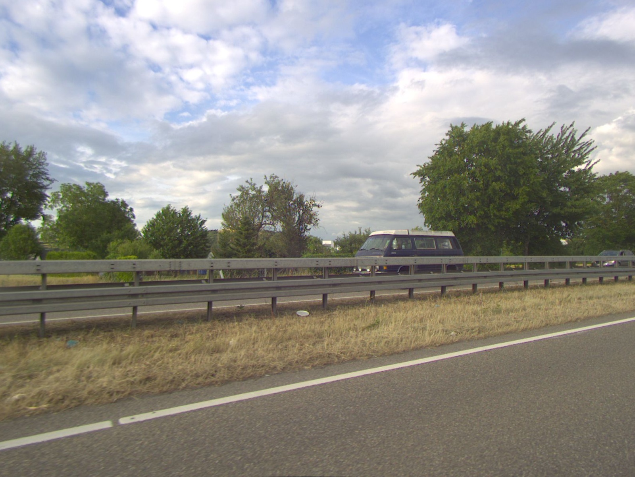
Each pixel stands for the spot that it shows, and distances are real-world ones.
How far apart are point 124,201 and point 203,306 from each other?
61.6 metres

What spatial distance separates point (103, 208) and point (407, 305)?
2374 inches

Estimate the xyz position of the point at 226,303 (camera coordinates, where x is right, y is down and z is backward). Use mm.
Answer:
(-2029, 1395, -8691)

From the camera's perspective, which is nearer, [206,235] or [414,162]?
[414,162]

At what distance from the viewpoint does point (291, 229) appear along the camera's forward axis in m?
41.1

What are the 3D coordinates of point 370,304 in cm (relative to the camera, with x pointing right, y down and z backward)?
(121, 145, -899)

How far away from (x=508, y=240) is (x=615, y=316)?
2734 cm

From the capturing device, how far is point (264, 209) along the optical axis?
38323 millimetres

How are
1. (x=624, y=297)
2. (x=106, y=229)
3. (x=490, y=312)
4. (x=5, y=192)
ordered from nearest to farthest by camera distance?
(x=490, y=312)
(x=624, y=297)
(x=5, y=192)
(x=106, y=229)

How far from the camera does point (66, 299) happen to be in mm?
5865

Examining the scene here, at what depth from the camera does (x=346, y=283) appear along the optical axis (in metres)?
8.64

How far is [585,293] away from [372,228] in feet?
99.3

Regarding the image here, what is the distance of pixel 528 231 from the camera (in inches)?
1302

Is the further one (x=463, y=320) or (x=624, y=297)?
(x=624, y=297)

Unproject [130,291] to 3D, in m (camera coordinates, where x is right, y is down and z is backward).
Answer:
(-3.07, 0.83, -6.33)

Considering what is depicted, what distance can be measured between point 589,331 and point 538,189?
86.2 ft

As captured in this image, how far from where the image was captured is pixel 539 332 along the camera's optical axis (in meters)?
6.69

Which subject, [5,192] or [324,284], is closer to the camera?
[324,284]

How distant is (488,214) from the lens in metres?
30.3

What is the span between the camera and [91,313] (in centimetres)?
780

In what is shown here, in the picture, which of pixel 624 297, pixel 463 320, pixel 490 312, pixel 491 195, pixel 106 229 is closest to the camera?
pixel 463 320

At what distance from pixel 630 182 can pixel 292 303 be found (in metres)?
49.2

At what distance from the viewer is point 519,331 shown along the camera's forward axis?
22.4ft
